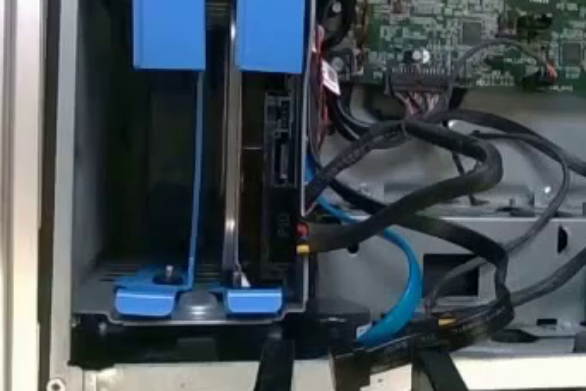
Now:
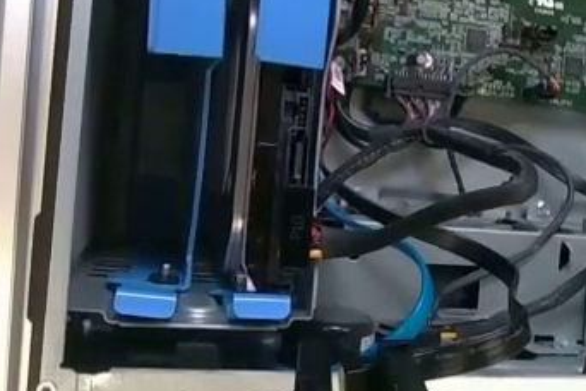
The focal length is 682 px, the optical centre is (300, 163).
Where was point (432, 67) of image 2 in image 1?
[430, 62]
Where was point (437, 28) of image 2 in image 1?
[432, 23]
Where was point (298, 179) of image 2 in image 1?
[285, 179]
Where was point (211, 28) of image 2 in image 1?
[193, 41]
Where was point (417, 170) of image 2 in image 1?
[422, 163]
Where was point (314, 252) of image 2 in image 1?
[301, 248]
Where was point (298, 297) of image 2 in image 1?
[293, 291]
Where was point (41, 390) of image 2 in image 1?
[51, 386]
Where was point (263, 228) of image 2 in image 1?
[254, 227]
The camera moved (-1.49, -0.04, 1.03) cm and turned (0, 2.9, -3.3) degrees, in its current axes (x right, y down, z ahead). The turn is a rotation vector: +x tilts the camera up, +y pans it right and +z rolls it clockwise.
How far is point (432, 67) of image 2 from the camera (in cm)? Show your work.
In image 1: (430, 62)
Lens distortion: small
Corrected for the turn = (430, 62) rotated by (0, -2.9, 3.3) degrees = (400, 69)
Shift in x = 400 − 432 = -32 px
Pixels from centre = 400 − 300 = 100 px
Depth = (focal length × move right − pixels from centre × move ahead) ÷ shift = (682 × (-1.49) − 100 × 1.03) ÷ (-32) = (-1016.18 − 103) ÷ (-32) = -1119.18 ÷ (-32) = 35.0 cm
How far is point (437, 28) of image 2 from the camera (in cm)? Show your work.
In image 1: (432, 23)
Lens distortion: small
Corrected for the turn = (432, 23) rotated by (0, -2.9, 3.3) degrees = (404, 31)
Shift in x = 404 − 437 = -33 px
Pixels from centre = 404 − 300 = 104 px
Depth = (focal length × move right − pixels from centre × move ahead) ÷ shift = (682 × (-1.49) − 104 × 1.03) ÷ (-33) = (-1016.18 − 107.12) ÷ (-33) = -1123.3 ÷ (-33) = 34.0 cm
